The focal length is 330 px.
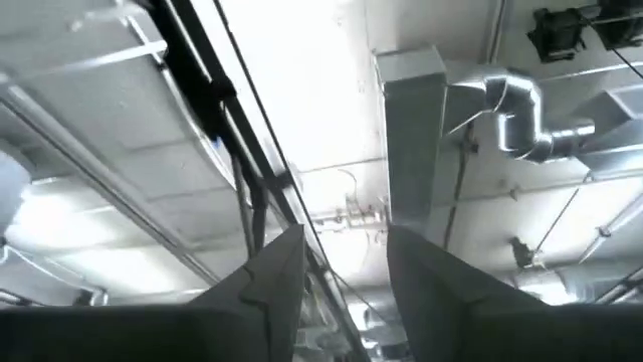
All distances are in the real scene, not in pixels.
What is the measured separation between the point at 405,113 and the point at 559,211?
104.22 inches

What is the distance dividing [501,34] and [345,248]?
260.0 cm

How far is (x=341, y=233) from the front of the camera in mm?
3565

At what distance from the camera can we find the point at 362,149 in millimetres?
2715

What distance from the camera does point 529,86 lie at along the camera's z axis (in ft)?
6.353

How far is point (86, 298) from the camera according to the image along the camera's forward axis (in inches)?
194.24

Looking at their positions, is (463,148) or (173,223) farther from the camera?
(173,223)

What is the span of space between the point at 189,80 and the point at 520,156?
7.492ft

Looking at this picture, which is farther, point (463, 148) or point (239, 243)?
point (239, 243)

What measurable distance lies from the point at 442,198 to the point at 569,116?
1.341m

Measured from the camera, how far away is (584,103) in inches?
87.68

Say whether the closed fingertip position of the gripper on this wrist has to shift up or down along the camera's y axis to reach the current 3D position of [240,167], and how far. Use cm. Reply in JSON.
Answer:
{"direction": "up", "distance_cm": 6.7}

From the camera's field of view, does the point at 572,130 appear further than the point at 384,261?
No

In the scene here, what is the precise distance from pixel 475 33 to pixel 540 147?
914 millimetres

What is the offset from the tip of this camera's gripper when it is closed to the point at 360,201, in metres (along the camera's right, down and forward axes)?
(0.394, 0.167, 3.153)

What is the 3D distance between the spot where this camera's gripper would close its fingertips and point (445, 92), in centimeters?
200.0

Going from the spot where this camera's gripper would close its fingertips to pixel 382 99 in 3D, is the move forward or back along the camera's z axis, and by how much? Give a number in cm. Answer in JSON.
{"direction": "forward", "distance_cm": 183.4}

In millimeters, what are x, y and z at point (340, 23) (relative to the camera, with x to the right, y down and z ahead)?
(119, -937, 1902)

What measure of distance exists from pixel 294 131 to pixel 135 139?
1.331 m

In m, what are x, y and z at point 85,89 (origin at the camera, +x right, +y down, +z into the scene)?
(-1.667, -0.663, 2.291)

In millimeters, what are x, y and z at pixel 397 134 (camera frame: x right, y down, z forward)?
(509, -321, 2134)

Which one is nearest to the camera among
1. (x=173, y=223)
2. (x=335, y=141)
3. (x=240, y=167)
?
(x=240, y=167)

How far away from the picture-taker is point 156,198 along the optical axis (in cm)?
324.3

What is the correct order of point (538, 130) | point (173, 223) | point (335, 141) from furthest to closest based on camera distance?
point (173, 223) → point (335, 141) → point (538, 130)

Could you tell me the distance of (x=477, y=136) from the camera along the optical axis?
105.30 inches

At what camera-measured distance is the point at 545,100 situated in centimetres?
224.6

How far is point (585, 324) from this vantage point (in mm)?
37
